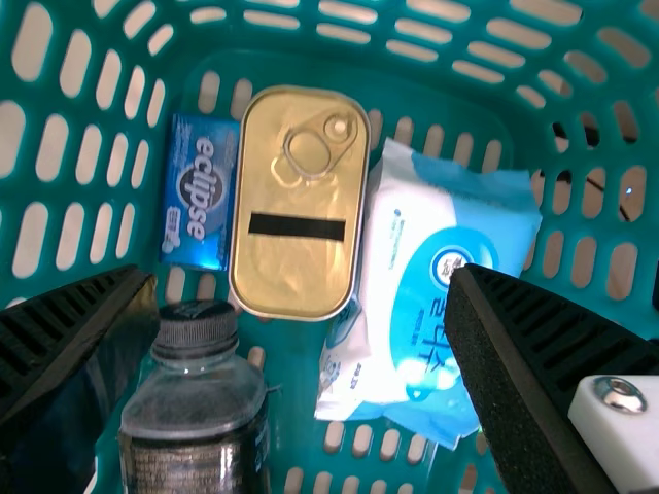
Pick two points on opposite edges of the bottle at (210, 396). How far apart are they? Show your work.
Actual span: about 6.2 cm
Opposite edges: (132, 396), (266, 396)
Apparent span = 266 - 132 = 134 px
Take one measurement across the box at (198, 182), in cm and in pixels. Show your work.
Actual span: about 7.5 cm
Opposite edges: (191, 265), (205, 117)
Apparent span = sqrt((205 - 191)^2 + (265 - 117)^2) = 149 px
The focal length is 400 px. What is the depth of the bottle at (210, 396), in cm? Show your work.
Depth = focal length * actual span / apparent span = 400 * 6.2 / 134 = 18.5 cm
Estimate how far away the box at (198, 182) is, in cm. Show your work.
Depth = focal length * actual span / apparent span = 400 * 7.5 / 149 = 20.1 cm
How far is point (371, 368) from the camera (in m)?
0.192
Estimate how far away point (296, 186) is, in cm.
17.9
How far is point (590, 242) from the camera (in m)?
0.173
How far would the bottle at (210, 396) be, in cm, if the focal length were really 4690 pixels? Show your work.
Depth = focal length * actual span / apparent span = 4690 * 6.2 / 134 = 217.0 cm
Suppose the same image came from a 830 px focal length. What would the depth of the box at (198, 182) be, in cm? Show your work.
Depth = focal length * actual span / apparent span = 830 * 7.5 / 149 = 41.8 cm
